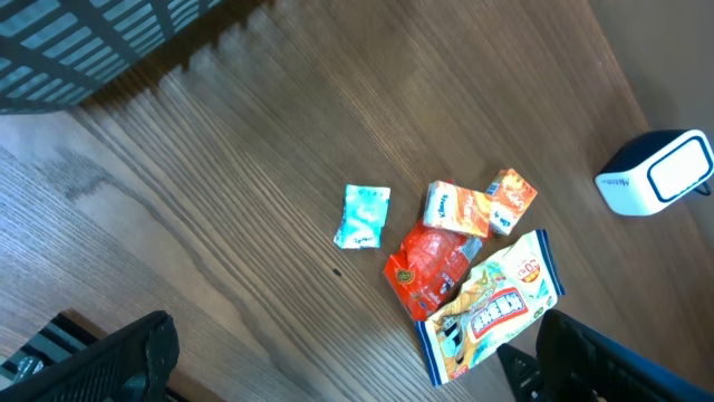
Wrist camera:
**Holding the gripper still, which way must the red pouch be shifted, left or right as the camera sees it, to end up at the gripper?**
left

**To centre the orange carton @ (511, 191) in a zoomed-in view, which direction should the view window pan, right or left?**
right

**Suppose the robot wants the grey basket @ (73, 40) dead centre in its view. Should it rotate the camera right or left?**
left

